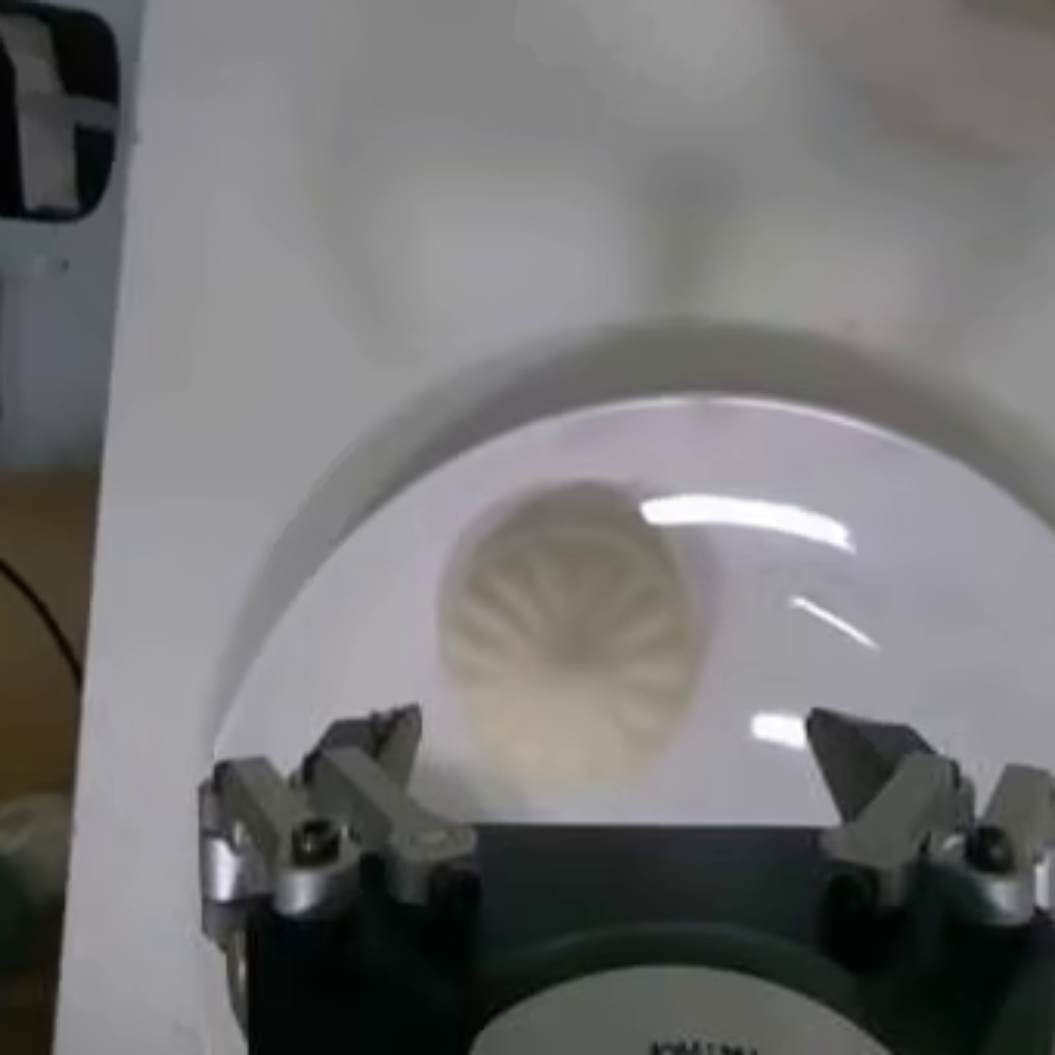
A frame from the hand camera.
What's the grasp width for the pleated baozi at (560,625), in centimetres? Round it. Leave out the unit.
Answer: 8
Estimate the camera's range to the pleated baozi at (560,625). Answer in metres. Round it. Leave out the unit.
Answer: 0.28
